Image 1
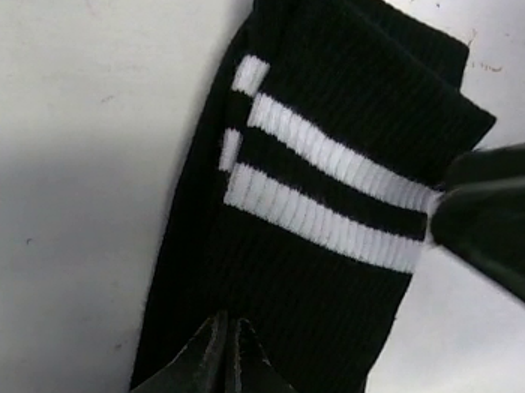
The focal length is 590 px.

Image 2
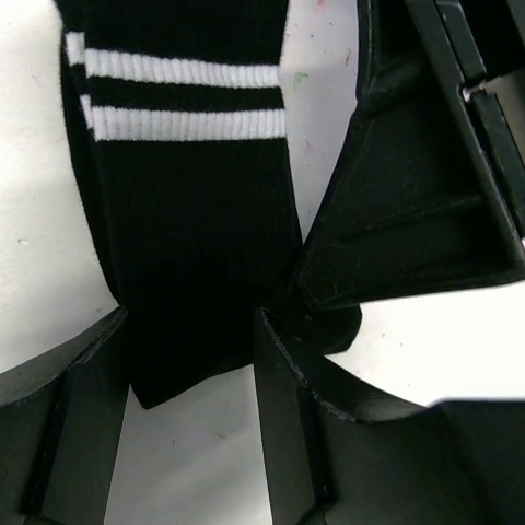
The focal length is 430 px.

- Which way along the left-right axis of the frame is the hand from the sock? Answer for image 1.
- Left
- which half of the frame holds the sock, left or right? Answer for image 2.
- Left
